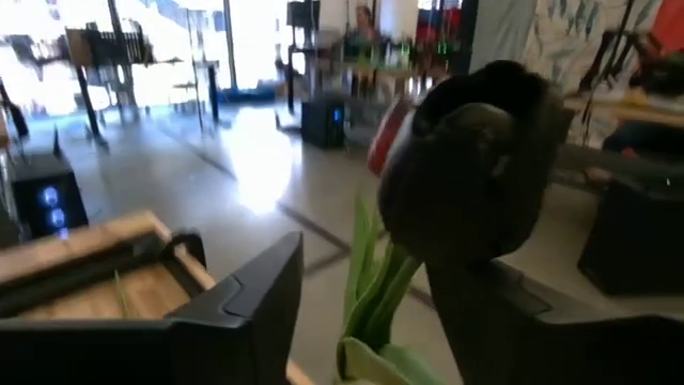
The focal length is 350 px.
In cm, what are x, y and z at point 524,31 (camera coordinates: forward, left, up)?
(411.9, -221.2, 188.0)

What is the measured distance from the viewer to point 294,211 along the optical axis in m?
2.395

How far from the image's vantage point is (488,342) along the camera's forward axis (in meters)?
0.072

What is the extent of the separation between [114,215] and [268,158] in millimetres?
1363

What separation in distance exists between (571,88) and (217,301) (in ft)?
9.477

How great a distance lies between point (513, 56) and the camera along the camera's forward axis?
4.264 meters

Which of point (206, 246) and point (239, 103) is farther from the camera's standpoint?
point (239, 103)

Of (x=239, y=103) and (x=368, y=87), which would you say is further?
(x=239, y=103)

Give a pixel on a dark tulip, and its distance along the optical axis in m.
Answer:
(470, 160), 0.078 m

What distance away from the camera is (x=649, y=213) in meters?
1.520

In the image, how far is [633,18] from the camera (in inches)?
125.61

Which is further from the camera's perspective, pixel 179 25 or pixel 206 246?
pixel 179 25

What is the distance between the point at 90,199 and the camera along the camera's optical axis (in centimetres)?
242.7

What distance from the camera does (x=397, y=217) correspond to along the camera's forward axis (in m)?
0.090

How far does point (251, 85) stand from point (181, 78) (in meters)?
0.977

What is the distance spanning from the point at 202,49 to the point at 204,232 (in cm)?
316.0

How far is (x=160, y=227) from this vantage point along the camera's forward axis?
62.6 cm

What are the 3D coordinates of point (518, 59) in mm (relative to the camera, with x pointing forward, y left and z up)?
(4226, -2200, 1585)
